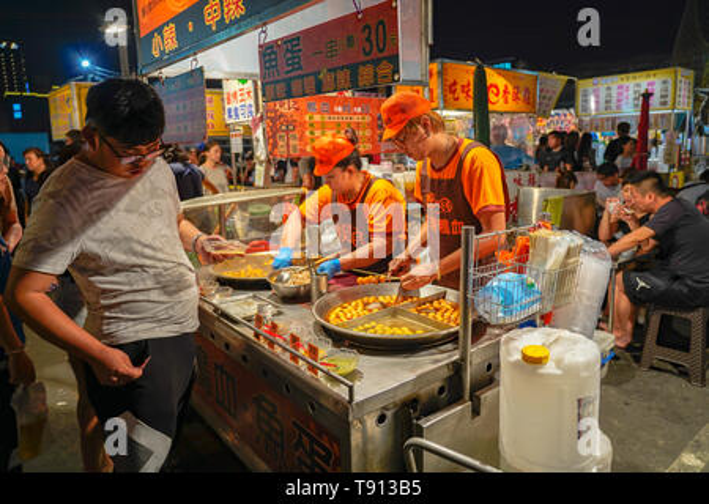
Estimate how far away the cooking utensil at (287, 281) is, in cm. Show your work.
Edges: (267, 280), (311, 280)
Real size ≈ 23.5 cm
Apparent size = 311 − 267 = 44 px
Focal length ≈ 460 px
Distance from the camera = focal length × real size / apparent size = 460 × 23.5 / 44 = 245.7 cm
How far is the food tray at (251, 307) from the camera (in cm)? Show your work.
Edges: (218, 302), (281, 312)
Real size ≈ 33.4 cm
Apparent size = √((281 − 218)² + (312 − 302)²) = 64 px
Distance from the camera = focal length × real size / apparent size = 460 × 33.4 / 64 = 240.1 cm
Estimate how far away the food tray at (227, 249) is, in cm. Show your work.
Edges: (205, 248), (245, 248)
Real size ≈ 18.3 cm
Apparent size = 245 − 205 = 40 px
Distance from the camera = focal length × real size / apparent size = 460 × 18.3 / 40 = 210.4 cm
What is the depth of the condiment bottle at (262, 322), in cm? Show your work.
Edges: (264, 303), (259, 341)
Real size ≈ 17.7 cm
Apparent size = √((264 − 259)² + (341 − 303)²) = 38 px
Distance from the camera = focal length × real size / apparent size = 460 × 17.7 / 38 = 214.3 cm
